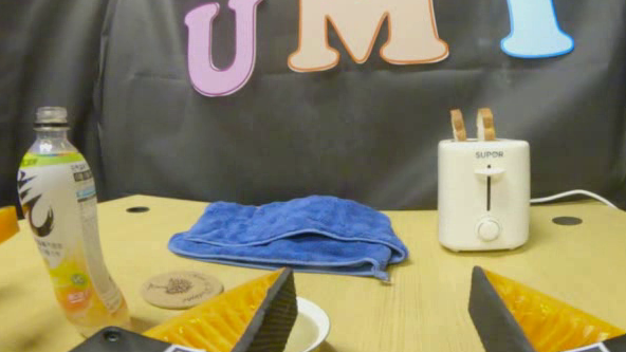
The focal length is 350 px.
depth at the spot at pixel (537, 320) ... 8.7 cm
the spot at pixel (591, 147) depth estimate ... 50.2 cm
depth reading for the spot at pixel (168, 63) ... 88.1 cm
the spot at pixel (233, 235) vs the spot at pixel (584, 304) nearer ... The spot at pixel (584, 304)
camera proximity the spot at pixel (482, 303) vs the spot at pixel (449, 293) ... The spot at pixel (482, 303)
